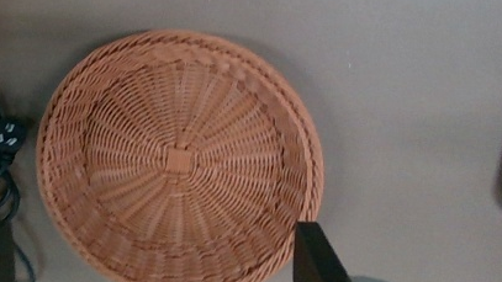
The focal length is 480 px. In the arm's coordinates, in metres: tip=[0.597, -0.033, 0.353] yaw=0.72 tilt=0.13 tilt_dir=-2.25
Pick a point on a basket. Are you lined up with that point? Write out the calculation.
Basket: pixel (180, 163)
Going straight down, the gripper lands at: (219, 66)
Gap right in the image ≈ -0.043 m
Gap up in the image ≈ -0.110 m
Image right, in the arm's axes = (cos(yaw), sin(yaw)) = (cos(0.72), sin(0.72)) = (0.752, 0.659)
Image up, in the arm's axes = (-sin(yaw), cos(yaw)) = (-0.659, 0.752)
Move = gap right × image right + gap up × image up = -0.043 × (0.752, 0.659) + (-0.110) × (-0.659, 0.752) = (0.040, -0.111) m
Goal = tip + move = (0.597, -0.033) + (0.040, -0.111) = (0.637, -0.144) m
Length of the move = √(0.040² + (-0.111)²) = 0.118 m
Lined up (within 0.02 m)? 0.118 ≥ 0.02, so no
